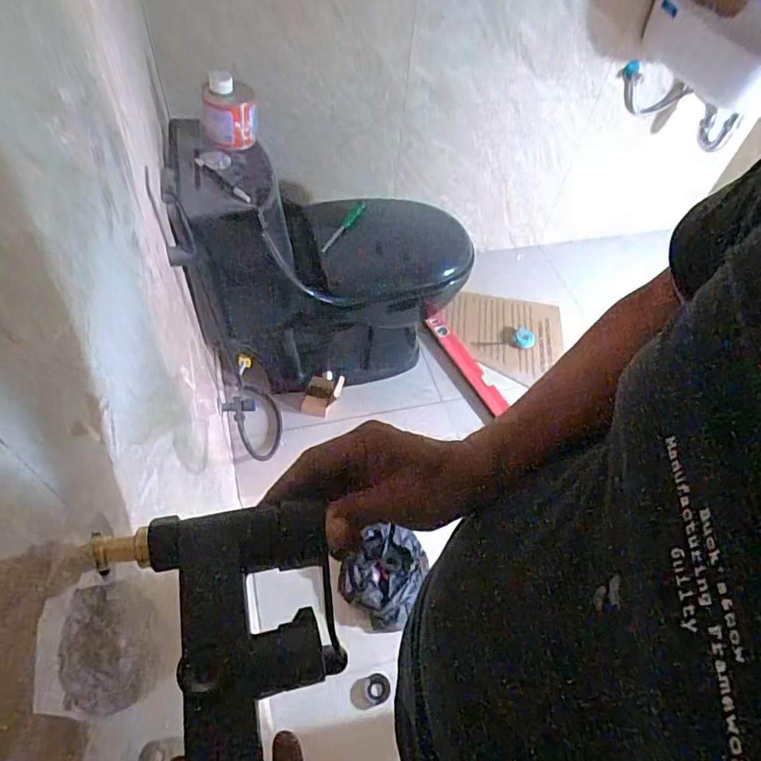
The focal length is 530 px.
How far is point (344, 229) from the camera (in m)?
1.24
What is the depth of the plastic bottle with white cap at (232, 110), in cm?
102.6
